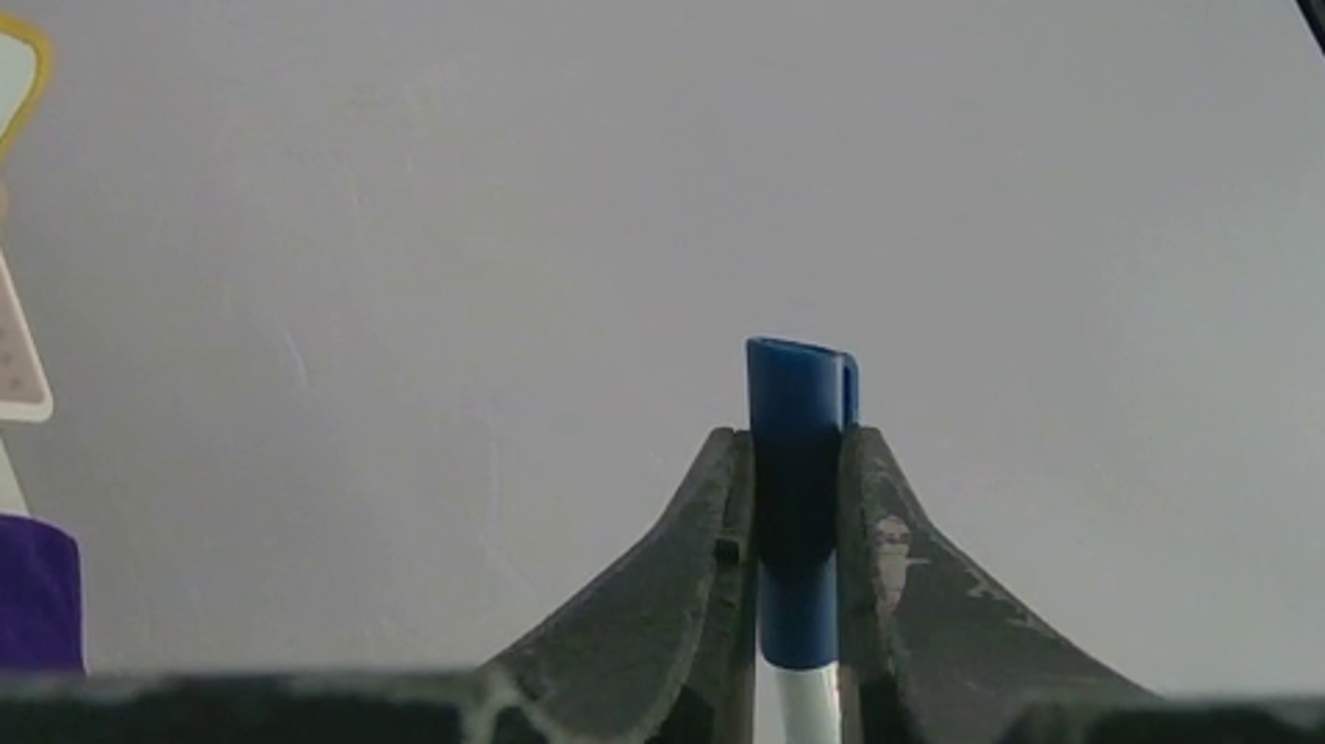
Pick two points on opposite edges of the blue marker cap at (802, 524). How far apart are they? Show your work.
True size: about 3.7 cm
Opposite edges: (802, 345), (802, 667)
Size in pixels = 667 - 345 = 322 px
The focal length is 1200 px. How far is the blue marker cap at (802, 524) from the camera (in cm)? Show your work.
Distance = focal length * true size / size in pixels = 1200 * 3.7 / 322 = 13.8 cm
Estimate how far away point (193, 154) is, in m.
0.837
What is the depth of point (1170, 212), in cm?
85.4
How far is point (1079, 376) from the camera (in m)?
0.839
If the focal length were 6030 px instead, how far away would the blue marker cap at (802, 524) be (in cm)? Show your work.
Distance = focal length * true size / size in pixels = 6030 * 3.7 / 322 = 69.3 cm
